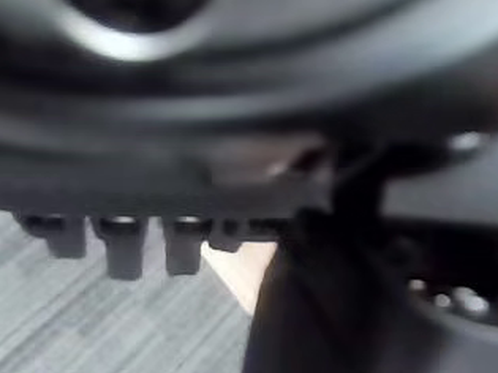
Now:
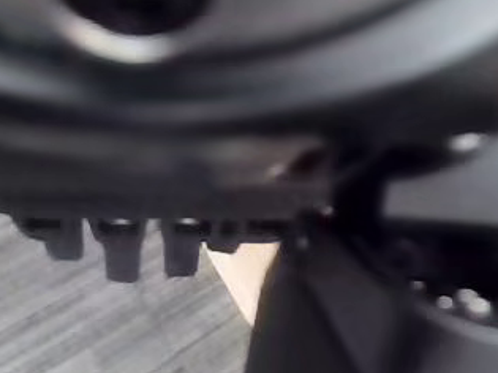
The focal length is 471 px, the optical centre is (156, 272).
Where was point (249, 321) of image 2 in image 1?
hidden
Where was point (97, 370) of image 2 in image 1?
[22, 281]
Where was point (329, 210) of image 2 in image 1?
on the gripper
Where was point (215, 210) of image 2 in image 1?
on the gripper
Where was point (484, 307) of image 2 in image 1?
on the gripper
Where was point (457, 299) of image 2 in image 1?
on the gripper
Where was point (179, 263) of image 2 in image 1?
on the gripper
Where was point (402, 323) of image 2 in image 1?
on the gripper
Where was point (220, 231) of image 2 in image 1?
on the gripper
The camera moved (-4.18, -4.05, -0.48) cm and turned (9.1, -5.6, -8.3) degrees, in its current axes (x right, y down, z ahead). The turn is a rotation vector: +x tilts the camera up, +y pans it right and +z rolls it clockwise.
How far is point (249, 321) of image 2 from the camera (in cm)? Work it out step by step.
In image 1: hidden, so can't triangulate
Estimated depth: about 69.1 cm
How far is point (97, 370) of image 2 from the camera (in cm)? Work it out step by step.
In image 1: (22, 281)
Lens distortion: small
Corrected for the turn = (22, 281) rotated by (-9.1, 5.6, 8.3) degrees = (64, 339)
Shift in x = 64 - 97 = -33 px
Pixels from centre = 64 - 156 = -92 px
Depth = (focal length * move right - pixels from centre * move ahead) / shift = (471 * (-4.18) - (-92) * (-0.48)) / (-33) = (-1968.78 - 44.16) / (-33) = -2012.94 / (-33) = 61.0 cm
